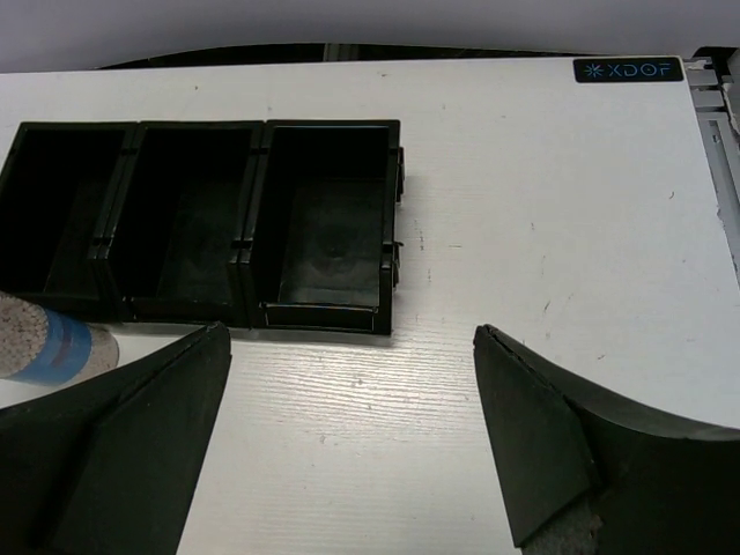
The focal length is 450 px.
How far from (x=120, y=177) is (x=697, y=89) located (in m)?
0.585

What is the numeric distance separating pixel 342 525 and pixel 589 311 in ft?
0.894

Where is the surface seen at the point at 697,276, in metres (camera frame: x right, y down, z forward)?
(0.290, -0.007, 0.396)

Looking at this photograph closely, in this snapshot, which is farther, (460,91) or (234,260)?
(460,91)

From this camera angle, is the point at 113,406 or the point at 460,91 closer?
the point at 113,406

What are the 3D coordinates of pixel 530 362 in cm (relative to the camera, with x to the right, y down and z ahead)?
(3.8, 1.9, 10.8)

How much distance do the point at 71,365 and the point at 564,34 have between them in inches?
23.08

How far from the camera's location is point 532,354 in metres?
0.115

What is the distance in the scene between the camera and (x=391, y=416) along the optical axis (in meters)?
0.378

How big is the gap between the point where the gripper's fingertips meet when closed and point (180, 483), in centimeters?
6.5

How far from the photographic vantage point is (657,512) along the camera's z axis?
0.190 feet

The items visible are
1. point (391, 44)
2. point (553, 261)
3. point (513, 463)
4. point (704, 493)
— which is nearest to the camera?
point (704, 493)

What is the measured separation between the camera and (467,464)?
35.9 cm

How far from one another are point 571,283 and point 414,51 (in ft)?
1.100

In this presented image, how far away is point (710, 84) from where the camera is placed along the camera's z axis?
48.0 cm

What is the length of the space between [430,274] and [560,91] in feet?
0.828

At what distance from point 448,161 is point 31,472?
1.459 ft

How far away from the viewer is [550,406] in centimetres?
8.6

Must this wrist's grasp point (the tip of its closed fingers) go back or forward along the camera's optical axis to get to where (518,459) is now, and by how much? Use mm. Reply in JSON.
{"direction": "back", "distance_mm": 44}

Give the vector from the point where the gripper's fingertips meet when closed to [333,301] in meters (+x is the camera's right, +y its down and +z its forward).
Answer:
(-0.027, -0.001, 0.266)

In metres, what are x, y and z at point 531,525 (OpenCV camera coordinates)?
(0.035, 0.052, 0.097)

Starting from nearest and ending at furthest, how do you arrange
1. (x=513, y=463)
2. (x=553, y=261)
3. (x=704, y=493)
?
(x=704, y=493) < (x=513, y=463) < (x=553, y=261)

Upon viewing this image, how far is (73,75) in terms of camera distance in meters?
0.552

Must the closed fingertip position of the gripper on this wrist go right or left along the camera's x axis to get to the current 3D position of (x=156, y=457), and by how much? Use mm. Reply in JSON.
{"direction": "left", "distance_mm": 41}

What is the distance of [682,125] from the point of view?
0.452 metres

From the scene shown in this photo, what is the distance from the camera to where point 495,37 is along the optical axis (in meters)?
0.511
